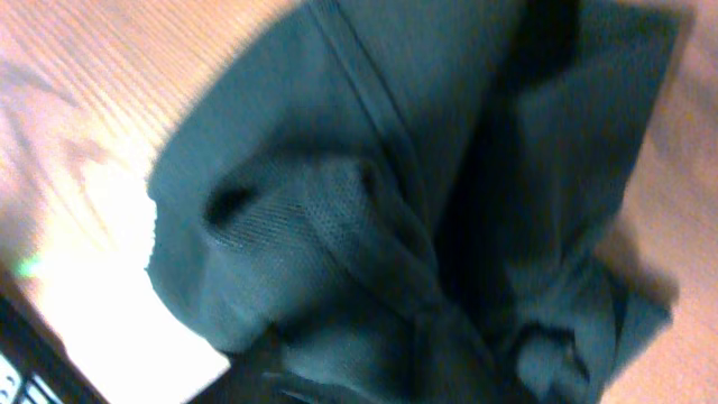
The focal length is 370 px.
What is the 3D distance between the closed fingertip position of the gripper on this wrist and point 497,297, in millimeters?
72

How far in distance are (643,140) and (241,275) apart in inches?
6.41

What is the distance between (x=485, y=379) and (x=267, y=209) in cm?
5.7

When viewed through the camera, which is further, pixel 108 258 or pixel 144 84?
pixel 108 258

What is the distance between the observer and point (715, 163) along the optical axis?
14.3 centimetres

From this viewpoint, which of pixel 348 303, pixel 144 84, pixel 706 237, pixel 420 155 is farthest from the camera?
pixel 144 84

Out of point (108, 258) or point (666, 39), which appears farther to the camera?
point (108, 258)

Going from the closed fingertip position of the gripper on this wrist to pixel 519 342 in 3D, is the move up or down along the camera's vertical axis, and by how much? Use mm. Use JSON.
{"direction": "down", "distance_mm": 24}

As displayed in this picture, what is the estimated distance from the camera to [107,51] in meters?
0.22

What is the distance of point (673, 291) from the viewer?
15.7 cm

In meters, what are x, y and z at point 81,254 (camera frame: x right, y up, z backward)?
(-0.207, -0.041, -0.272)

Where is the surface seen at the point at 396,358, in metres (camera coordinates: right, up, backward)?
(0.009, -0.035, -0.079)

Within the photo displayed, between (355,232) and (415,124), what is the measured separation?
0.06 meters

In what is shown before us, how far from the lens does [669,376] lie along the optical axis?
0.539ft

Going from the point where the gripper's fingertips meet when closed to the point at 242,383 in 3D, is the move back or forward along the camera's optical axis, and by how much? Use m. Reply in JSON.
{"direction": "back", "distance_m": 0.037}

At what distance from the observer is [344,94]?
129 mm

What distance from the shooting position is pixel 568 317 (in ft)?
0.48

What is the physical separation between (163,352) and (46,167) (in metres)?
0.16

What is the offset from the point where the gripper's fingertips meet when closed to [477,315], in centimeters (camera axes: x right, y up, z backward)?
(4.9, -1.1, -5.0)

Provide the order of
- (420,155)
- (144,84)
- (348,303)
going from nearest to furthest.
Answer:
(348,303), (420,155), (144,84)

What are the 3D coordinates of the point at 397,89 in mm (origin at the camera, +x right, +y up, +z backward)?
(15, 39, -127)

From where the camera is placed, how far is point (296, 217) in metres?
0.08

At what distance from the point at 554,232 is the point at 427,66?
7.7 centimetres

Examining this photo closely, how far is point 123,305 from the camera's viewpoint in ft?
0.88

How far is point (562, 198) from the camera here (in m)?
0.14

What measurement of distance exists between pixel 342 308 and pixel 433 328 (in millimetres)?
20

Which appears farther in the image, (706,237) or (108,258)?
(108,258)
